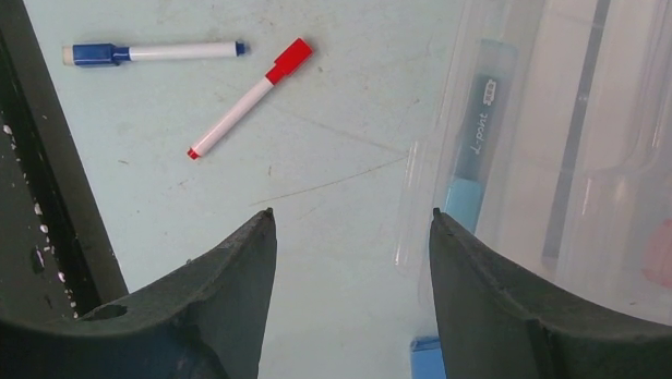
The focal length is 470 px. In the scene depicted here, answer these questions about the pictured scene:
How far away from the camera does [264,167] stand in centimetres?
31.9

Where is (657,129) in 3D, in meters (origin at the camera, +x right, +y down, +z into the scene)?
(0.115, -0.022, 0.162)

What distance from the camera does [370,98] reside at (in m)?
0.32

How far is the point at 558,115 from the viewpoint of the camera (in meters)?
0.25

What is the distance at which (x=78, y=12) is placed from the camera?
11.90 inches

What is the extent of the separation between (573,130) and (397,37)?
0.426 feet

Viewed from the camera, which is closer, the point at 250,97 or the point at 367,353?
the point at 250,97

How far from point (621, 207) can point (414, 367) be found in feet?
0.61

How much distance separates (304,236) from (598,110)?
199mm

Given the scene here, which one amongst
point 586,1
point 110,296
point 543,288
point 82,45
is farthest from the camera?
point 110,296

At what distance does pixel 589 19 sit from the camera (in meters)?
0.25

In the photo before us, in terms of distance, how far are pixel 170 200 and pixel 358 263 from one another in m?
0.13

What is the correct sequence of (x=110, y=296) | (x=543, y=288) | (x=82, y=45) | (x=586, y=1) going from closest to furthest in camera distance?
1. (x=543, y=288)
2. (x=586, y=1)
3. (x=82, y=45)
4. (x=110, y=296)

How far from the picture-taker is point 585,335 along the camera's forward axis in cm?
5.5

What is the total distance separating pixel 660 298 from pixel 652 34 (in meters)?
0.11

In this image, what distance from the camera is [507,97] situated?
237 mm

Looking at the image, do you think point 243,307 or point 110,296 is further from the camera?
point 110,296

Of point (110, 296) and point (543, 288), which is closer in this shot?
point (543, 288)

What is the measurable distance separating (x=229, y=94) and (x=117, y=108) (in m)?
0.07

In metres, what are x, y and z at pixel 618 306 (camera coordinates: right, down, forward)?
(0.118, 0.049, 0.193)

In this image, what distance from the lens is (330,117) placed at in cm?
31.8

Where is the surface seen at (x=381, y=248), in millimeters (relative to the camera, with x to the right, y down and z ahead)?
(32, 41, 329)

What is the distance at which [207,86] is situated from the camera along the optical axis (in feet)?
1.02
